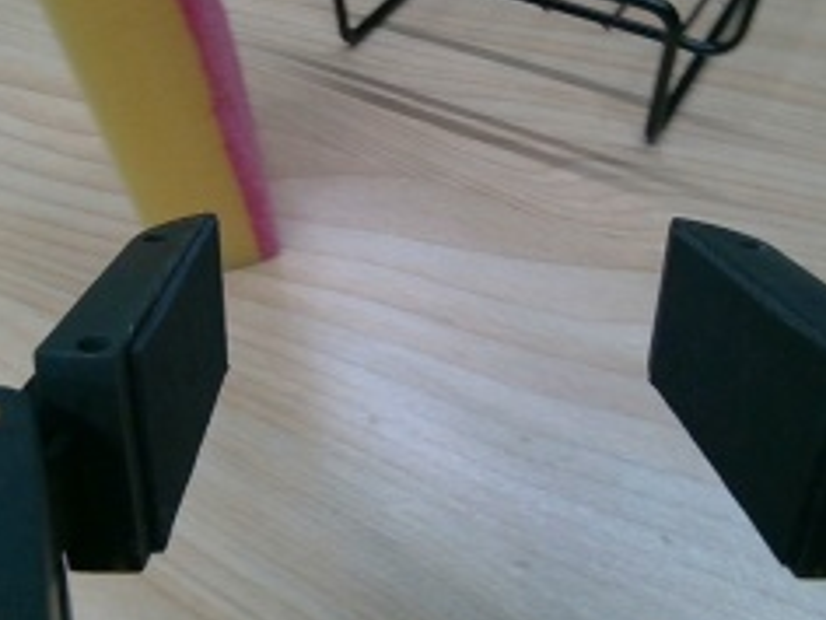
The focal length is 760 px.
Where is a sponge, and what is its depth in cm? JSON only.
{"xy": [127, 36], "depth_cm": 14.5}
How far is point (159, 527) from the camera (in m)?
0.079
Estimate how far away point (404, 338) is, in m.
0.183
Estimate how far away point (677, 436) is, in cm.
16.1
